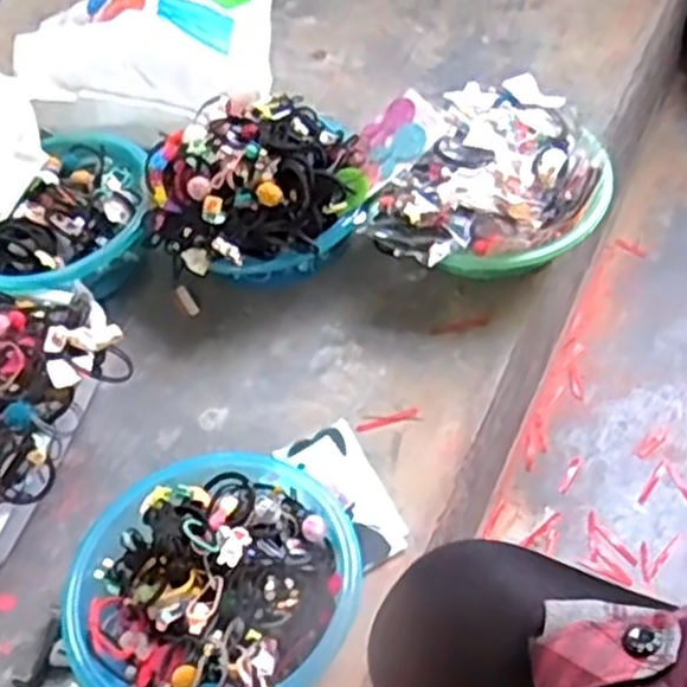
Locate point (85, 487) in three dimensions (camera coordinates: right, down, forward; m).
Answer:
(-0.239, 0.138, 0.831)

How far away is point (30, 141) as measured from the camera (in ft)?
3.188

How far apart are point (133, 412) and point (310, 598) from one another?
12.17 inches

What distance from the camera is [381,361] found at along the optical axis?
0.872 meters

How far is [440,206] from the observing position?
0.851 m

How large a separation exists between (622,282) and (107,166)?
0.644 m

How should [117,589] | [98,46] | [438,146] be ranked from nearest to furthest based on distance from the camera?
[117,589] → [438,146] → [98,46]

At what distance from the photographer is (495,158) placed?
2.800ft

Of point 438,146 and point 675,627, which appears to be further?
point 438,146

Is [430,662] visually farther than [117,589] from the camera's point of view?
No

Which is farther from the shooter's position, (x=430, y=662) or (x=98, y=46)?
(x=98, y=46)

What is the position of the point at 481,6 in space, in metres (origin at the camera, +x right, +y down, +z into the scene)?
(0.191, -0.451, 1.234)

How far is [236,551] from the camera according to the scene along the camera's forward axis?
2.209 feet

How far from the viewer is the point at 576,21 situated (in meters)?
1.181

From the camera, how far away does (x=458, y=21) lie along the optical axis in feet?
4.022

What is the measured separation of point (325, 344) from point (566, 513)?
0.334 meters

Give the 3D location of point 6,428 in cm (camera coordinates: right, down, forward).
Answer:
(-27.0, 7.1, 72.7)

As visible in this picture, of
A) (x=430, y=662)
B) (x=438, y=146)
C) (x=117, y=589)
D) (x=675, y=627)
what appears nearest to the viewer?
(x=675, y=627)

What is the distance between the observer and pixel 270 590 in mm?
664

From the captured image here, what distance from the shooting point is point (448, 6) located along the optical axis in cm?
124.6

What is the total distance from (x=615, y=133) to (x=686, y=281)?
8.38 inches

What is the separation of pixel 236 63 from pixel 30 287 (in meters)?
0.366

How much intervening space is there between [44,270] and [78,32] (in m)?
0.301
